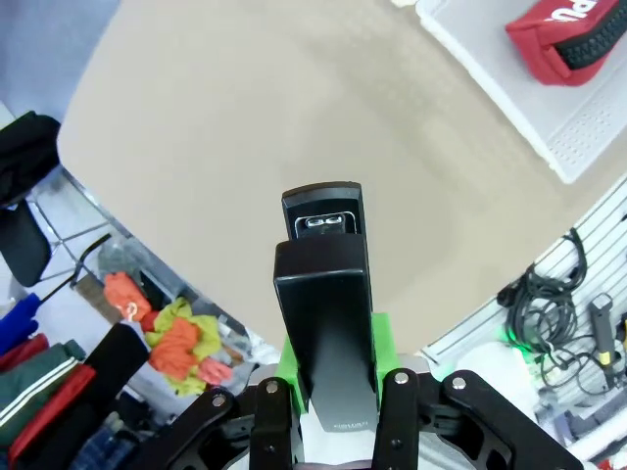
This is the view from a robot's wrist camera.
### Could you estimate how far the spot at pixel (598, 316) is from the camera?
509 millimeters

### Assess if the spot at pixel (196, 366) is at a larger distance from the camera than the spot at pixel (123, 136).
yes

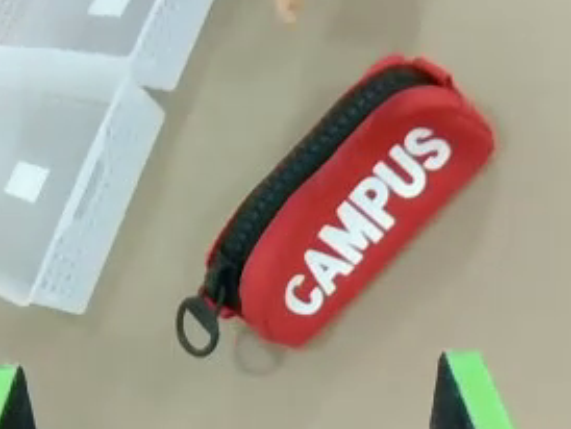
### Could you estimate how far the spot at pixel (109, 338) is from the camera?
601 millimeters

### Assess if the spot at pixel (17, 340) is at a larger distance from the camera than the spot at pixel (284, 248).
yes

